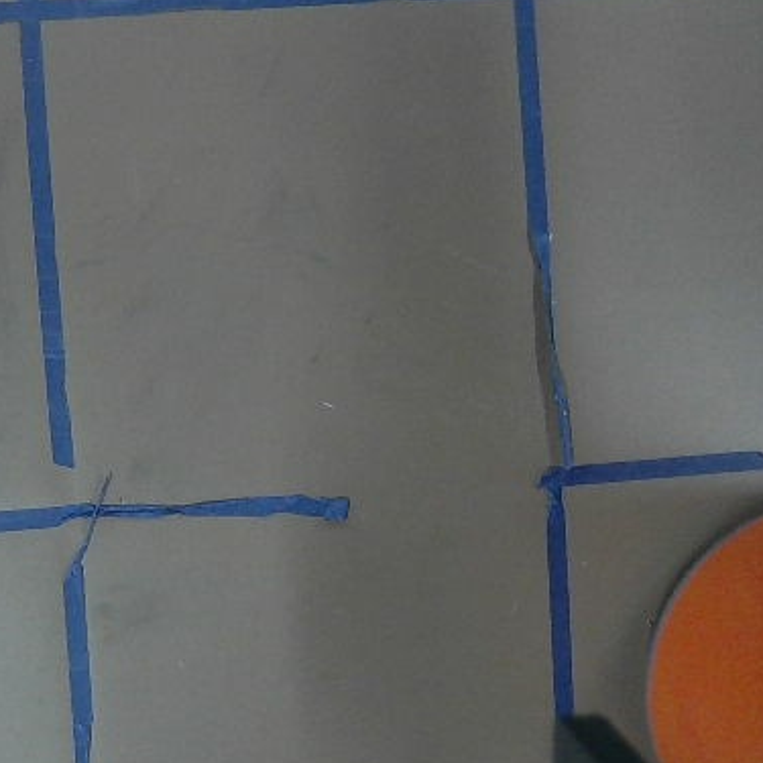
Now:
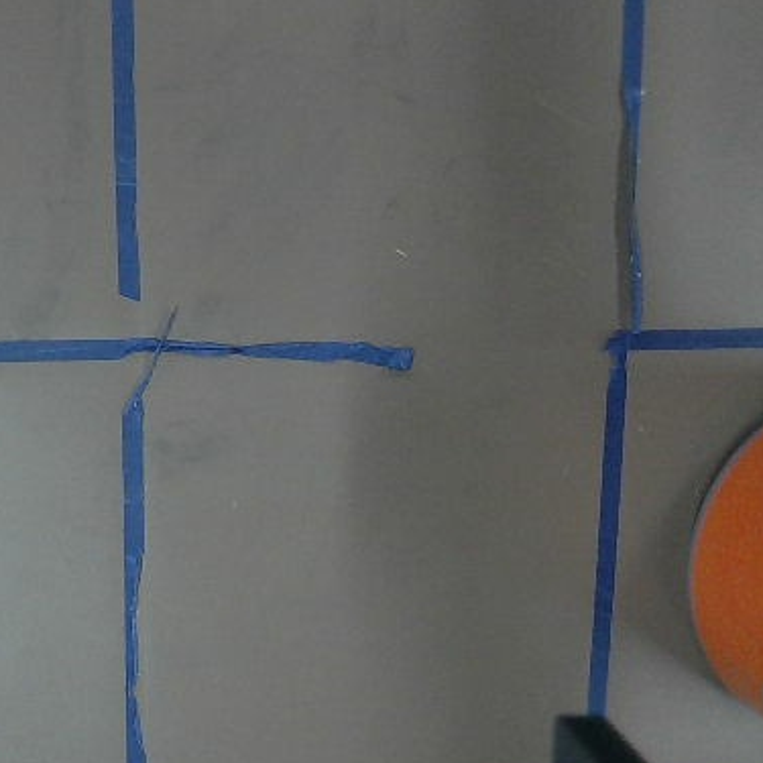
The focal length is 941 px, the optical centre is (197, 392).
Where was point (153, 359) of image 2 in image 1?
[90, 524]
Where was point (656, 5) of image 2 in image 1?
[555, 155]
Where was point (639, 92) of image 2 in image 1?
[548, 237]
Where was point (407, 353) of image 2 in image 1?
[343, 502]
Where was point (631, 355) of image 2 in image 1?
[567, 490]
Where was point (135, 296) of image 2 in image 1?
[69, 463]
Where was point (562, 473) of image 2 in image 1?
[509, 612]
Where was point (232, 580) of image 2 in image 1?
[185, 743]
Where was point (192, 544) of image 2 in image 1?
[141, 708]
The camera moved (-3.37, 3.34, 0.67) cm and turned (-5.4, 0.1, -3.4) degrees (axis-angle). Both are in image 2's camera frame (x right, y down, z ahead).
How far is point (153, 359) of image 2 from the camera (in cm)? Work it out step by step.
In image 1: (90, 524)
Lens distortion: small
Corrected for the turn = (90, 524) rotated by (5.4, -0.1, 3.4) degrees = (84, 428)
Disparity in x = 84 - 153 = -69 px
Pixels from centre = 84 - 197 = -113 px
Depth = (focal length * move right - pixels from centre * move ahead) / disparity = (941 * (-3.37) - (-113) * 0.67) / (-69) = (-3171.17 - (-75.71)) / (-69) = -3095.46 / (-69) = 44.9 cm
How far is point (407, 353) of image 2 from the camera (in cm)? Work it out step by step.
In image 1: (343, 502)
Lens distortion: small
Corrected for the turn = (343, 502) rotated by (5.4, -0.1, 3.4) degrees = (336, 421)
Disparity in x = 336 - 407 = -71 px
Pixels from centre = 336 - 197 = 139 px
Depth = (focal length * move right - pixels from centre * move ahead) / disparity = (941 * (-3.37) - 139 * 0.67) / (-71) = (-3171.17 - 93.13) / (-71) = -3264.3 / (-71) = 46.0 cm
